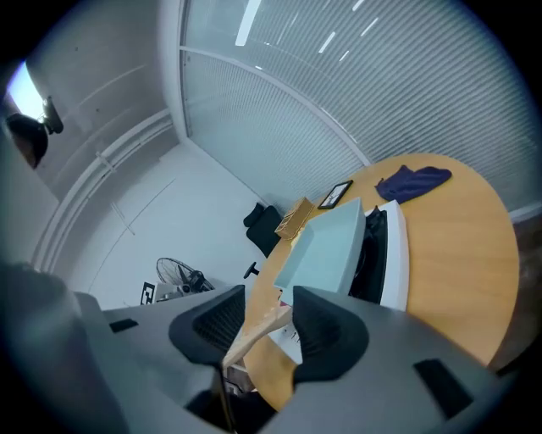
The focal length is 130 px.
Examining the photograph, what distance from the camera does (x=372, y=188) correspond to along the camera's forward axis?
41.7 cm

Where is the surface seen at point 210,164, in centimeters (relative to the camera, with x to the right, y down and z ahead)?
(-78.2, -69.0, 144.9)

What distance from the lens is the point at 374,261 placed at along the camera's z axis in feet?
0.554

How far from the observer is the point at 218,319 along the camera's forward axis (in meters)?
0.062

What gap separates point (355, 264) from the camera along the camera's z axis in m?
0.161

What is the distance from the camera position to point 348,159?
62.1cm

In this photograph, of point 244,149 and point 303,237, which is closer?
point 303,237

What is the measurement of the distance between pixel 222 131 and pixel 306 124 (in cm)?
77.2

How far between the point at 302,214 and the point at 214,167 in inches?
50.42

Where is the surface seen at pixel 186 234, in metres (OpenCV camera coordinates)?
(-0.939, 0.171, 1.244)

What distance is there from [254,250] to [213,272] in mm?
526

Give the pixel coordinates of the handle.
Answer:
(258, 326)

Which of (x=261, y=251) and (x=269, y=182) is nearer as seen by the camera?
(x=269, y=182)

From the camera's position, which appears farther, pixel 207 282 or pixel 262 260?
pixel 262 260

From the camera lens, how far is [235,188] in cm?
149.3

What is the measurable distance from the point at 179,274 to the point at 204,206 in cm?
76.0

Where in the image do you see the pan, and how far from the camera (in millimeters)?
[326,246], 268 millimeters

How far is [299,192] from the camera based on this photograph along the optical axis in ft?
3.453

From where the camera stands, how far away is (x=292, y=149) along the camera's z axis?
30.65 inches
